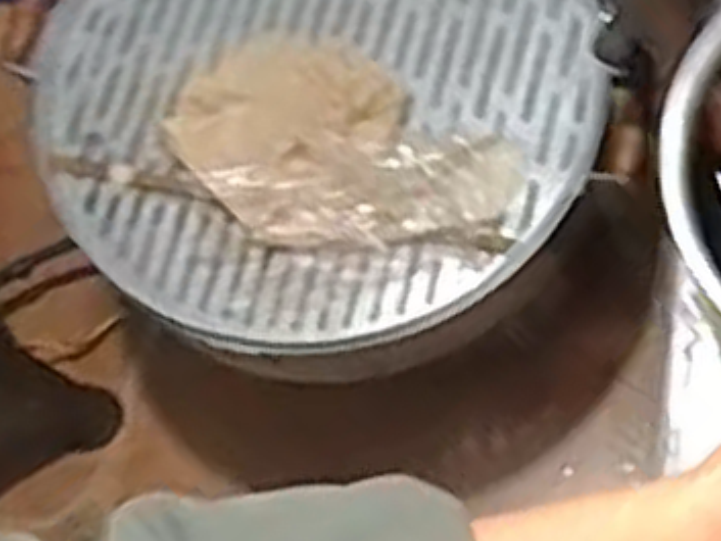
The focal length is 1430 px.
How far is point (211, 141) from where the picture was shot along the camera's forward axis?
45.22 inches

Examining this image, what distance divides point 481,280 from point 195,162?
0.237 metres

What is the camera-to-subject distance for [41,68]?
1.237m

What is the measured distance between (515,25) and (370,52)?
12.2 cm

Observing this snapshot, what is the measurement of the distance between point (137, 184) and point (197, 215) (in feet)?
0.172

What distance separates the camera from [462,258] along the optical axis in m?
1.107

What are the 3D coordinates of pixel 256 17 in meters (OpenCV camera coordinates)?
(-0.085, -0.213, 1.229)

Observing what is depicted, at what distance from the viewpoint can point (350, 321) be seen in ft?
3.669

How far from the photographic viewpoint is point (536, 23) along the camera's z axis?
1.173m

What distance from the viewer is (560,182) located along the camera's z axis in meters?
1.107

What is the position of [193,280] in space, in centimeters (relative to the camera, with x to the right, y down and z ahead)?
(-12.4, 0.6, 115.2)

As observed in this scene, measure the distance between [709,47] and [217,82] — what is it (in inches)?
26.11

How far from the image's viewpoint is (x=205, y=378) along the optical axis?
1.640 m

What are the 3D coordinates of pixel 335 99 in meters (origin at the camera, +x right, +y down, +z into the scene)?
(-0.018, -0.137, 1.160)

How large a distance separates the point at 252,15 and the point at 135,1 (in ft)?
0.316

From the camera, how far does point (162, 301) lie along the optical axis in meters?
1.131

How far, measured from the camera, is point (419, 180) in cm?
110.8
